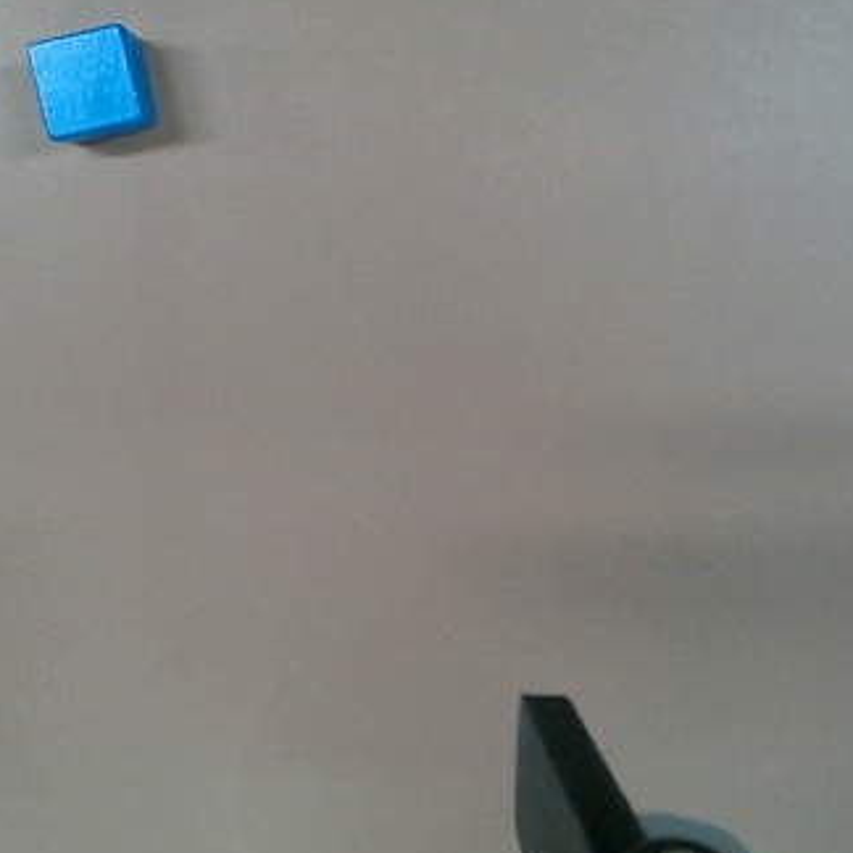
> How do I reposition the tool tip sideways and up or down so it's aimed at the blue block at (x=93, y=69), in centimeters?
Left 8.6 cm, then up 15.8 cm
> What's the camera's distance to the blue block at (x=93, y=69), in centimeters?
Approximately 50.5 cm
